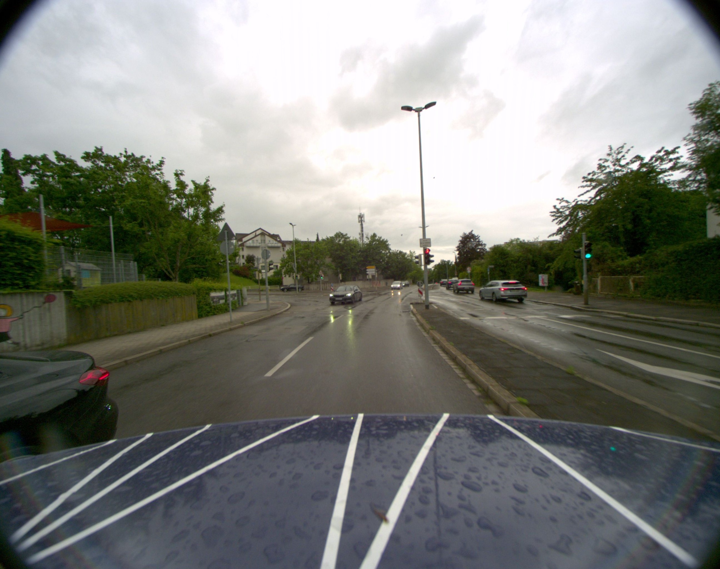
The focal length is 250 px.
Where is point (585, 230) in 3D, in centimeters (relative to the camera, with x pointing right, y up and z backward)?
(1839, 467, -2077)

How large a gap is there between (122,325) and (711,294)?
70.6 feet

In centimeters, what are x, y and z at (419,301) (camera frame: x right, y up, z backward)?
(460, -115, -2020)

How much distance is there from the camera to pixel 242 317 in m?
13.2

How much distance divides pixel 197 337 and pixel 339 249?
177 ft

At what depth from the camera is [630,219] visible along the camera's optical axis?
17.7m

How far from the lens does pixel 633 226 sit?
1905 cm

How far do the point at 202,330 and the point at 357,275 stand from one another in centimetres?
5586

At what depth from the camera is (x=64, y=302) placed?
681cm

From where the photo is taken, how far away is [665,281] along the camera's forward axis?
454 inches

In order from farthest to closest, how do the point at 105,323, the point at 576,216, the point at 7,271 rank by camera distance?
the point at 576,216 > the point at 105,323 > the point at 7,271

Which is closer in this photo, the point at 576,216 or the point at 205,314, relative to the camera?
the point at 205,314

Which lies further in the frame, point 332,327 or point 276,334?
point 332,327

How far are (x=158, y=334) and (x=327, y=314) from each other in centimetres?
739

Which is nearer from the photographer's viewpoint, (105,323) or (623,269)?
(105,323)

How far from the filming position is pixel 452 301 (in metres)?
19.6

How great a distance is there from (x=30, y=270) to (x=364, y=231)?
71159 mm

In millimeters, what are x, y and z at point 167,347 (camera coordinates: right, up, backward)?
(-5219, -1619, -6824)

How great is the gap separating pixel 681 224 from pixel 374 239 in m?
51.2

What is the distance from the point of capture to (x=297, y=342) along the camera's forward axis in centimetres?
744

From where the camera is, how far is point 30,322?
239 inches

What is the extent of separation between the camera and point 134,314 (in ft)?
28.9

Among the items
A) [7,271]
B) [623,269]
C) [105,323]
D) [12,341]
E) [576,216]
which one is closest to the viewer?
[12,341]
